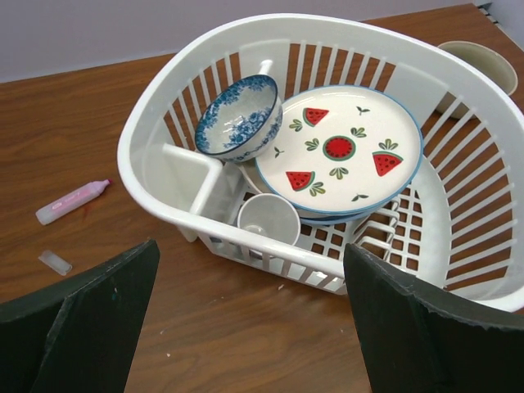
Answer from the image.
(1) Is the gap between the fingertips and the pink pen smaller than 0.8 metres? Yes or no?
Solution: Yes.
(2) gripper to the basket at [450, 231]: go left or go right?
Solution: Right.
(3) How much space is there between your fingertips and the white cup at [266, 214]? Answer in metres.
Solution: ~0.203 metres.
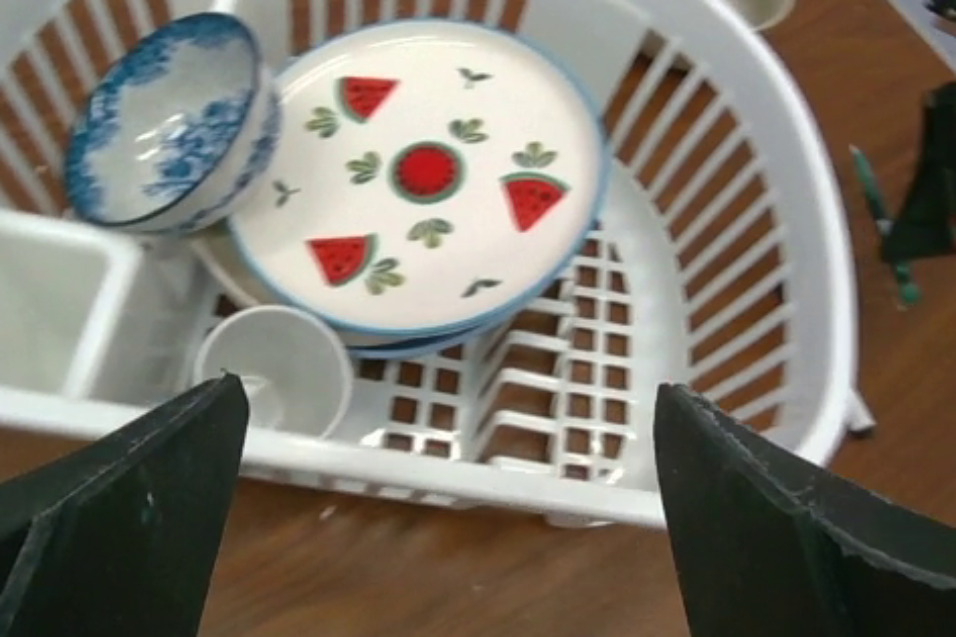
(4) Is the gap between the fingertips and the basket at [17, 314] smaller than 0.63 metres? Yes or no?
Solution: Yes.
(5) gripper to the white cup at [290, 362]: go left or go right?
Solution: Left.
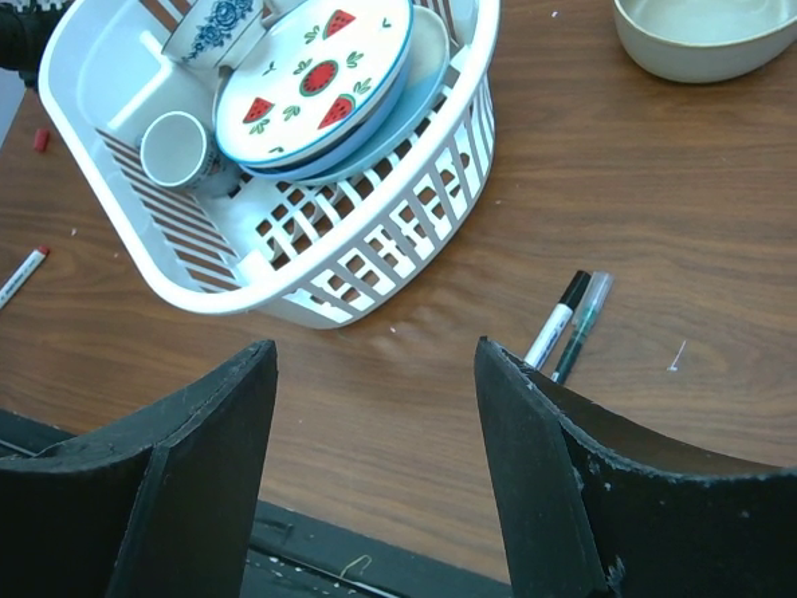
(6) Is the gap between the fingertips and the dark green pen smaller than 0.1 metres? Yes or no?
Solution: No.
